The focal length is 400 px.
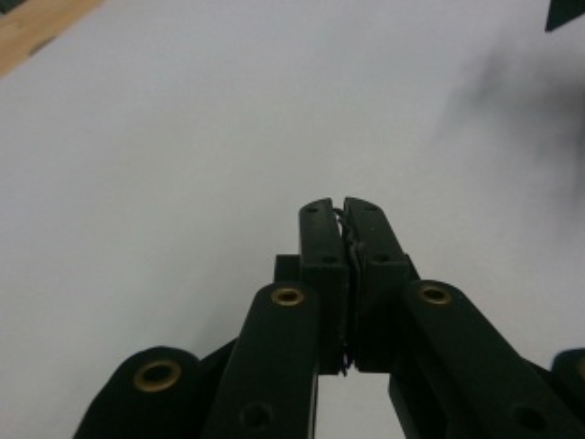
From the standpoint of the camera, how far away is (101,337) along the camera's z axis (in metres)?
0.20

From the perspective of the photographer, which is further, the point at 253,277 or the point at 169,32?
the point at 169,32

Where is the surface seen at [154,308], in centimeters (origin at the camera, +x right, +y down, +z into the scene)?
(-7.2, 4.7, 20.9)

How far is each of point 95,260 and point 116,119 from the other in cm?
11.2

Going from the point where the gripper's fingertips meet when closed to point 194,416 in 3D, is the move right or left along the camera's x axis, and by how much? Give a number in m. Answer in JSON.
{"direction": "left", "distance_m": 0.025}

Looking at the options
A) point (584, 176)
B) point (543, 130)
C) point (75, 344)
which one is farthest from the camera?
point (543, 130)

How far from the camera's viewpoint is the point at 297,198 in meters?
0.25

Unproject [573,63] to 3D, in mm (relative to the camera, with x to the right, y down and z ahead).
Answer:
(233, -130, 322)

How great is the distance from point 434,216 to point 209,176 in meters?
0.14

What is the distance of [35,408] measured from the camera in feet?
0.60

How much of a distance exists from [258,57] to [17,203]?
202 millimetres

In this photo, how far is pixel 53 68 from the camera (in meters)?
0.31

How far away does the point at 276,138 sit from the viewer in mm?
275

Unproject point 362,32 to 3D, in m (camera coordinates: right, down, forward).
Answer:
(0.061, -0.162, 0.342)

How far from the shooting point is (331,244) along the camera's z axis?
3.44 inches

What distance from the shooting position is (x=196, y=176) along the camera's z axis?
0.26m

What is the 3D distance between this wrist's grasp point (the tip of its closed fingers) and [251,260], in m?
0.12

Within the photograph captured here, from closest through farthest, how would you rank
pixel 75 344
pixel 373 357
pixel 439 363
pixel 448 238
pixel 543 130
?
pixel 439 363, pixel 373 357, pixel 75 344, pixel 448 238, pixel 543 130

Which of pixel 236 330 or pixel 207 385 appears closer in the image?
pixel 207 385

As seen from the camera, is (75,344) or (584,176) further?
(584,176)

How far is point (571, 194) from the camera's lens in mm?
251

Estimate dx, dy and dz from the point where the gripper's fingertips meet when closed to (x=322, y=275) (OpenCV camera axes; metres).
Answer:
(-0.006, 0.004, -0.034)

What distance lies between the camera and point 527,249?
0.23 meters

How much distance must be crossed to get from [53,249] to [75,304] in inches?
1.54

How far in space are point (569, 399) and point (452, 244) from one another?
18.5 cm

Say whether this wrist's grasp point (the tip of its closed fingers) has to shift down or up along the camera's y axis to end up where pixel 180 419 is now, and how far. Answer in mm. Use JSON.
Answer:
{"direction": "down", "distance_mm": 19}

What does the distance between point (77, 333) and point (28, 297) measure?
37 millimetres
